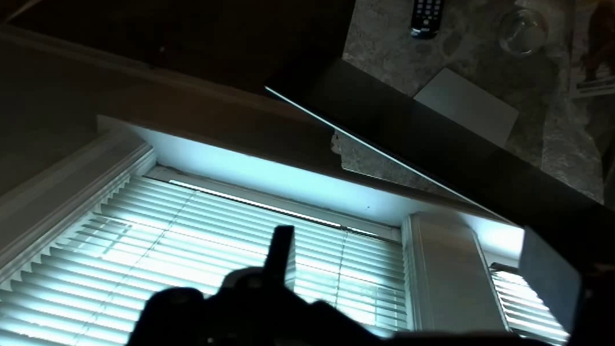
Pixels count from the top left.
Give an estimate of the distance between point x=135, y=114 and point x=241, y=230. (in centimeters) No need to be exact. Around 51 centimeters.
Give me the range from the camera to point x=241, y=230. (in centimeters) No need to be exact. 81 centimeters or so.
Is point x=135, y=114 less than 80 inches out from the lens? yes
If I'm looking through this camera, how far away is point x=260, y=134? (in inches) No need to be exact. It's about 46 inches away.
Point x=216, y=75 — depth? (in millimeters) 1423 millimeters from the camera.
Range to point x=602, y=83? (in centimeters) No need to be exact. Estimated at 71 centimeters.
